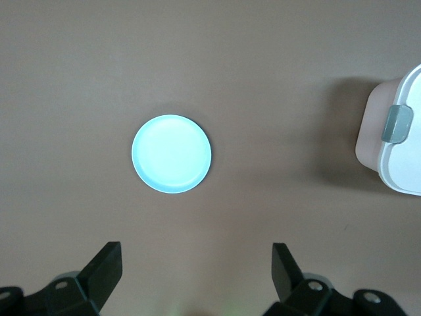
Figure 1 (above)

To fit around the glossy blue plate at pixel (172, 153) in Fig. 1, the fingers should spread 18.7 centimetres.
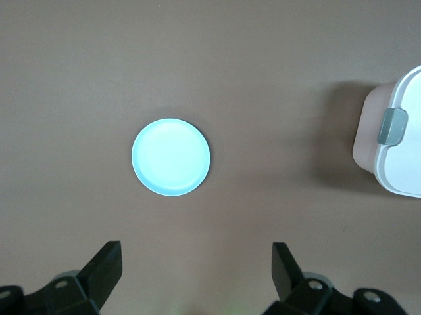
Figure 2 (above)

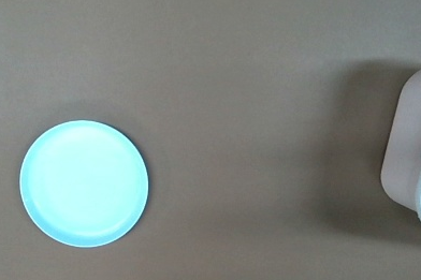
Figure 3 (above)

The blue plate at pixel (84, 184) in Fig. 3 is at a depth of 61.7 centimetres.
